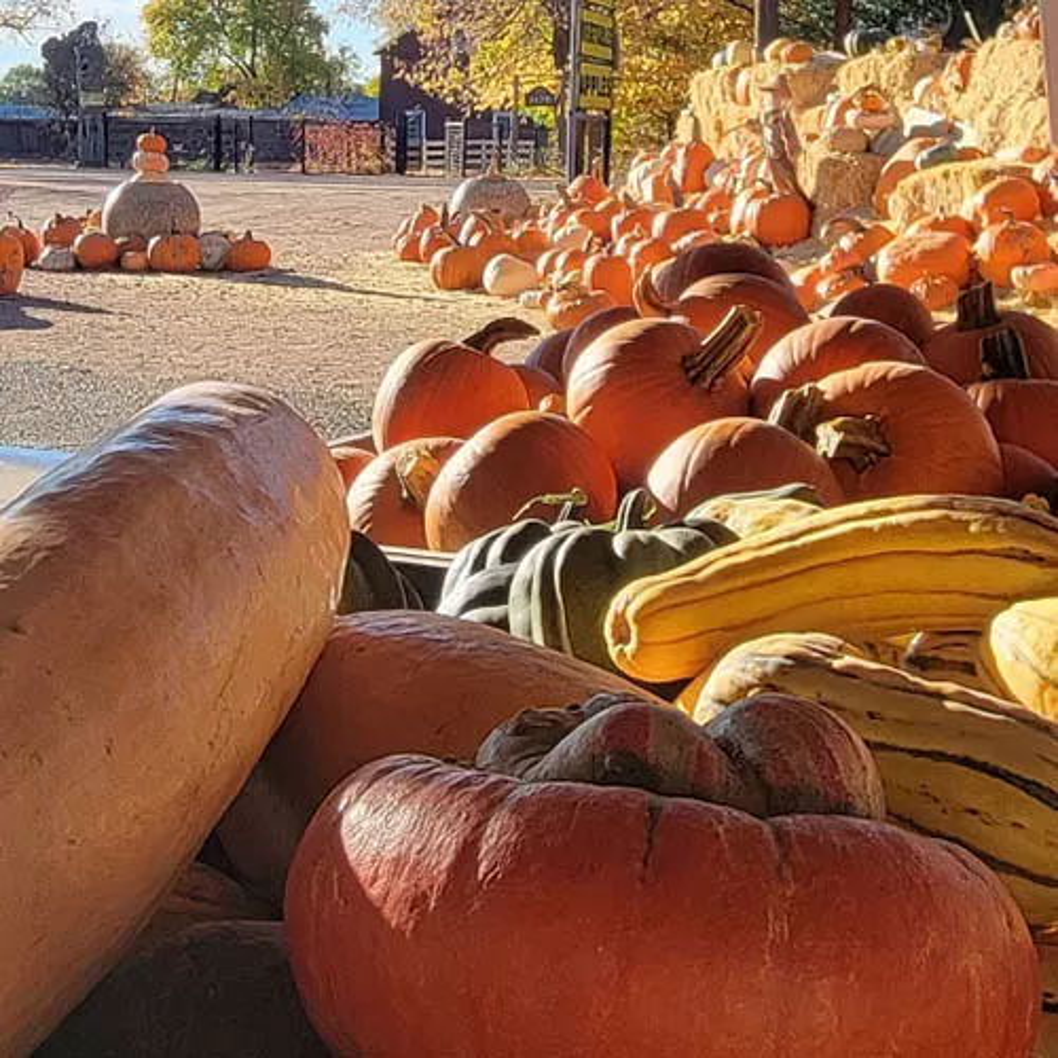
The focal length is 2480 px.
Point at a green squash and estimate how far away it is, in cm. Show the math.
Location: (597, 574)
Edge pixels: (511, 629), (705, 519)
Span in pixels = sqrt((705 - 511)**2 + (629 - 519)**2) = 223 px
True span ~ 15.2 cm
Depth = focal length * true span / span in pixels = 2480 * 15.2 / 223 = 169.0 cm
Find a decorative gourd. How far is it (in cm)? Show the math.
Location: (896, 432)
Edge pixels: (777, 405), (1001, 464)
Span in pixels = sqrt((1001 - 777)**2 + (464 - 405)**2) = 232 px
True span ~ 20.8 cm
Depth = focal length * true span / span in pixels = 2480 * 20.8 / 232 = 222.3 cm
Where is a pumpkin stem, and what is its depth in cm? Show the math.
Location: (724, 345)
Edge pixels: (690, 384), (756, 309)
Span in pixels = sqrt((756 - 690)**2 + (384 - 309)**2) = 100 px
True span ~ 9.5 cm
Depth = focal length * true span / span in pixels = 2480 * 9.5 / 100 = 235.6 cm
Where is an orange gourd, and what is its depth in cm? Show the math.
Location: (517, 479)
Edge pixels: (426, 508), (602, 451)
Span in pixels = sqrt((602 - 426)**2 + (508 - 451)**2) = 185 px
True span ~ 16.1 cm
Depth = focal length * true span / span in pixels = 2480 * 16.1 / 185 = 215.8 cm
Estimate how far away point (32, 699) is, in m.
1.22
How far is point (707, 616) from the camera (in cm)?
151.2
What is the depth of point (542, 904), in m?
1.18
